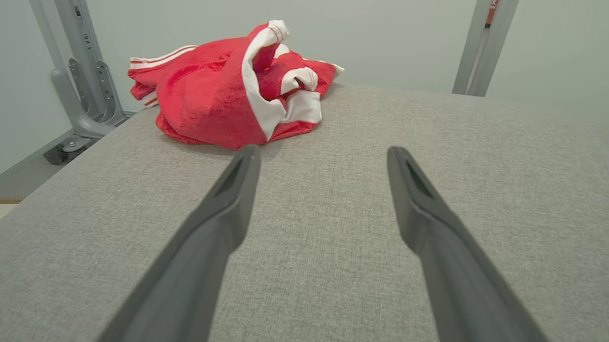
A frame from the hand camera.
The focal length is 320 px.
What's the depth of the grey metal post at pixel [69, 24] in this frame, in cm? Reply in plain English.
Around 80.2 cm.

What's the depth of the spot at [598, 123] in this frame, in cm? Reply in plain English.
Roughly 37.6 cm.

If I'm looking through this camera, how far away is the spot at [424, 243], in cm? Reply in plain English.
Around 7.9 cm.

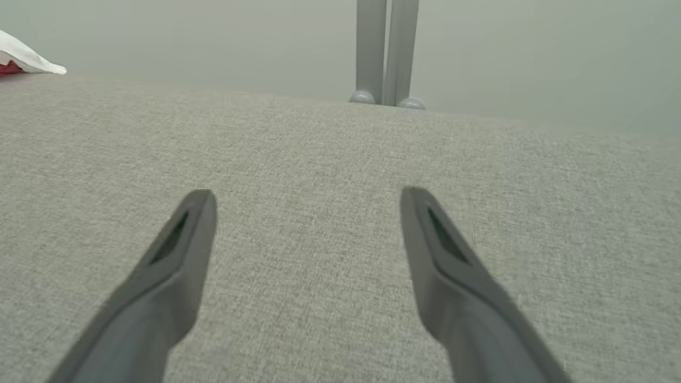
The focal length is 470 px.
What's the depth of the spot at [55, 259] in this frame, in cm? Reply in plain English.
Around 19.1 cm.

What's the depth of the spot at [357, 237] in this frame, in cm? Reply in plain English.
Roughly 20.7 cm.

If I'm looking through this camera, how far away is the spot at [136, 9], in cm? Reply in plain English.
Around 66.1 cm.

